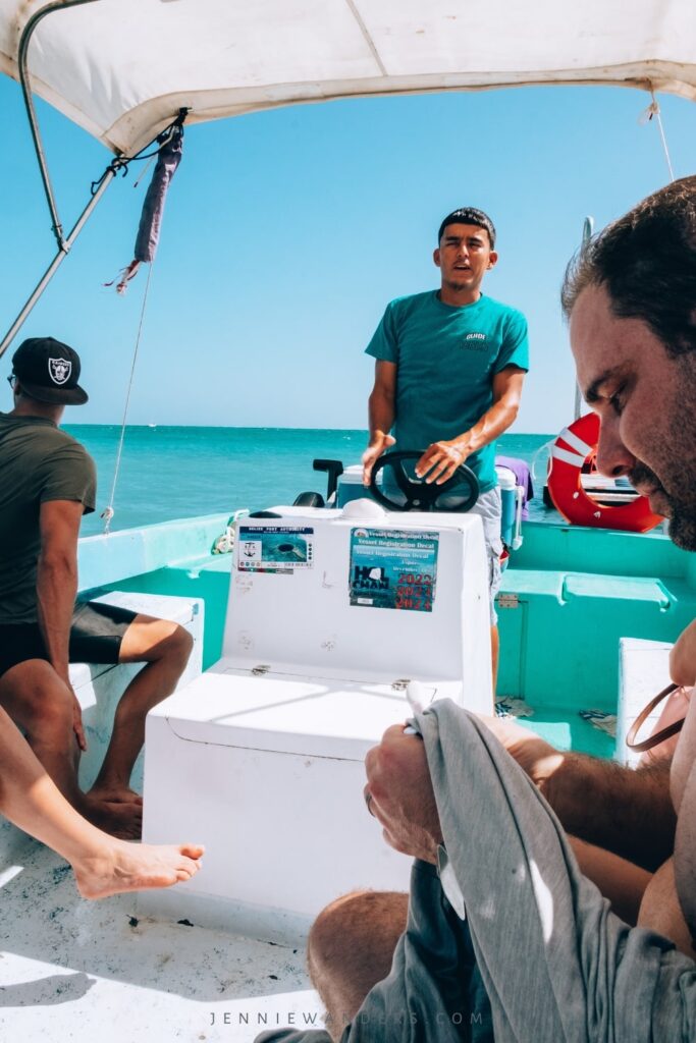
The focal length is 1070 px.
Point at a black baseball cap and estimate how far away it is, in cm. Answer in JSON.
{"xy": [49, 372], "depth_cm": 253.4}
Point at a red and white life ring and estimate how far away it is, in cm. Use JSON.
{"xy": [574, 491], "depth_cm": 454.2}
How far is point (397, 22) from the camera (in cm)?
257.7
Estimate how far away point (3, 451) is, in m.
2.442
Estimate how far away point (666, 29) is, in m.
2.535
